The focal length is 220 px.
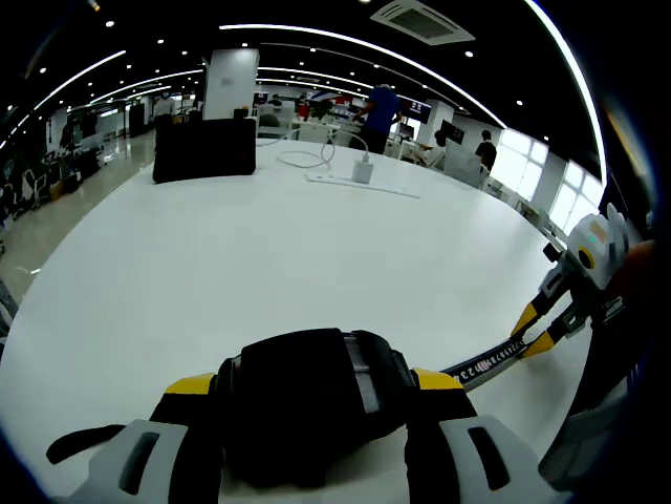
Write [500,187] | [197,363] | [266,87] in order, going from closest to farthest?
1. [197,363]
2. [500,187]
3. [266,87]

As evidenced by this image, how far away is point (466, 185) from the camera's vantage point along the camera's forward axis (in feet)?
3.567

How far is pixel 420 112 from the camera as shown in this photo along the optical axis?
341.4 cm

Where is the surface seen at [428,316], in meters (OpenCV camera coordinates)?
(0.106, 0.051, 0.203)

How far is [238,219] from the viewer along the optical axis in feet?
0.910

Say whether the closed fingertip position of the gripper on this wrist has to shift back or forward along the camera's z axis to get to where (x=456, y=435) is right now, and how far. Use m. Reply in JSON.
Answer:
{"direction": "back", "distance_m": 0.070}

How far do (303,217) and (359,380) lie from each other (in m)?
0.272

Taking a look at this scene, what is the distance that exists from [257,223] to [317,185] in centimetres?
20.2

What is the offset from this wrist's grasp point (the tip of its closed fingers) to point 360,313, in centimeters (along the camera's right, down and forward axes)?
(2.9, -1.7, 7.7)

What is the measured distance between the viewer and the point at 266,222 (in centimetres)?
28.4

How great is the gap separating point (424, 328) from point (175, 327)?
217 mm

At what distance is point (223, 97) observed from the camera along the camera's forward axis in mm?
3609

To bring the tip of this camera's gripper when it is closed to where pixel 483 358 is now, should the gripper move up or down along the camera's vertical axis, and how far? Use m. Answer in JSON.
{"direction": "down", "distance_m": 0.028}

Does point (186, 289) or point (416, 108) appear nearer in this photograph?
point (186, 289)

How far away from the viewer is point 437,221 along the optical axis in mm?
421

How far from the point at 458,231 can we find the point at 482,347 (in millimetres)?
307

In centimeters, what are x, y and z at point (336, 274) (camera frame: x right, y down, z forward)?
(1.3, 0.9, 22.7)

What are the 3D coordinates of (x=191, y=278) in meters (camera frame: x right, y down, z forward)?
(-0.124, 0.012, 0.184)

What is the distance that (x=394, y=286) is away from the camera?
0.230 m

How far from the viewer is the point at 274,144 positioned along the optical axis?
0.752 metres

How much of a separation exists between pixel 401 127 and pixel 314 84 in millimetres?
3245

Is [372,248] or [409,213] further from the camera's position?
[409,213]

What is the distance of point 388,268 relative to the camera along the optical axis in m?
0.253

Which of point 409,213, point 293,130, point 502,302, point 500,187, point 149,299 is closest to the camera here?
point 149,299

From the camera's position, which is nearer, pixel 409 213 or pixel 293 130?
pixel 409 213

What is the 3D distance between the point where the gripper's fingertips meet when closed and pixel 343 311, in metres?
0.080

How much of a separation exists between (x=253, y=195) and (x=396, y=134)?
3961 millimetres
